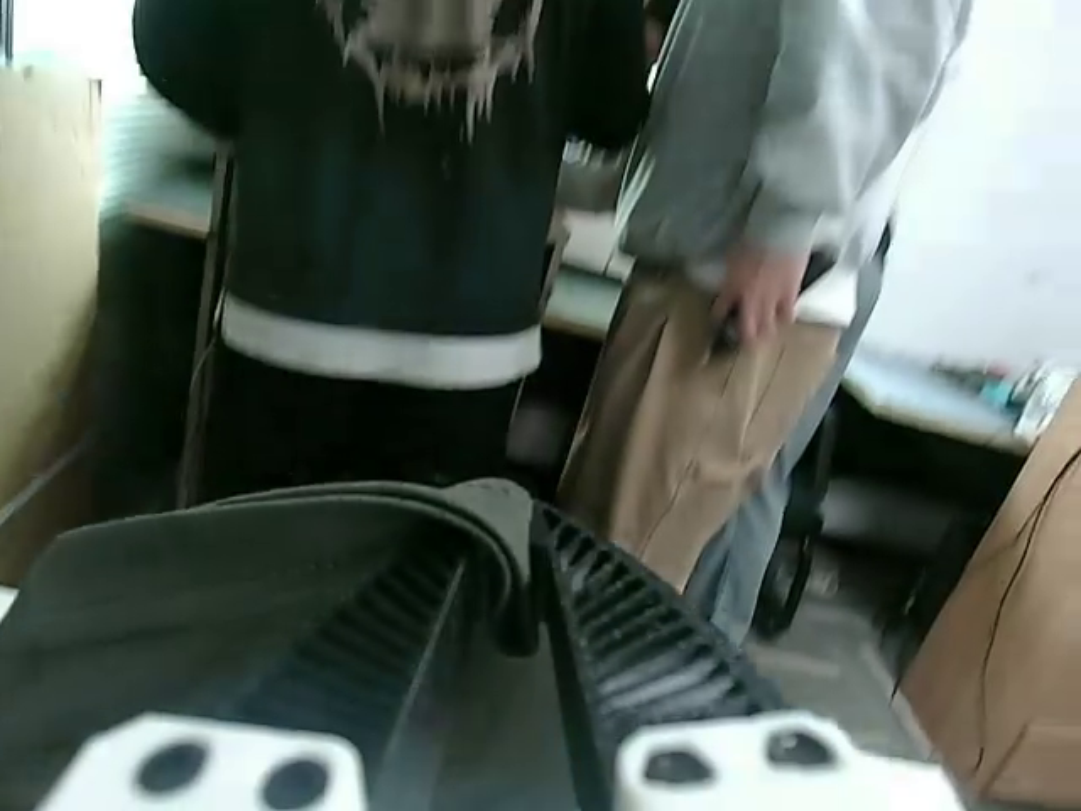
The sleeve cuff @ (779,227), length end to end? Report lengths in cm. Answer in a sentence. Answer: From one end to the other, the sleeve cuff @ (779,227) is roughly 7.3 cm.
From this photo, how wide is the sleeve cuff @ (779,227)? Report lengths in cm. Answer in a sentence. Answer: From the image, the width of the sleeve cuff @ (779,227) is estimated at 4.8 cm.
